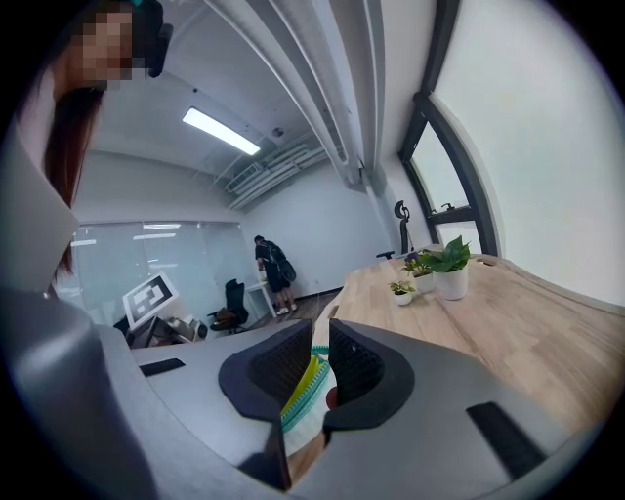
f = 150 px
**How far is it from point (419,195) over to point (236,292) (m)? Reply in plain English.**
From point (419,195) to point (236,292) it is 3.13 m.

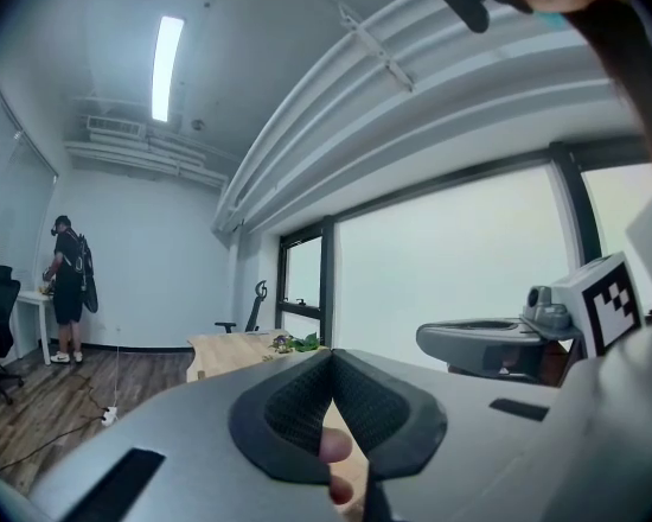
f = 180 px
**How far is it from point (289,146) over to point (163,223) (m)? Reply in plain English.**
From point (289,146) to point (163,223) it is 2.52 m.

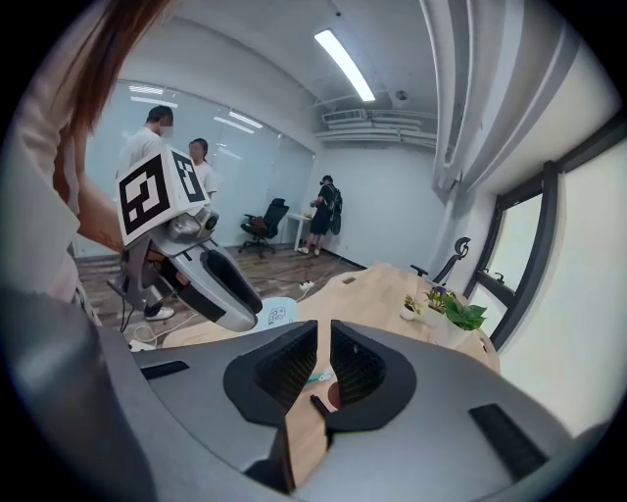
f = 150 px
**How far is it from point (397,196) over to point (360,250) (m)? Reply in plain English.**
From point (397,196) to point (360,250) it is 1.33 m.

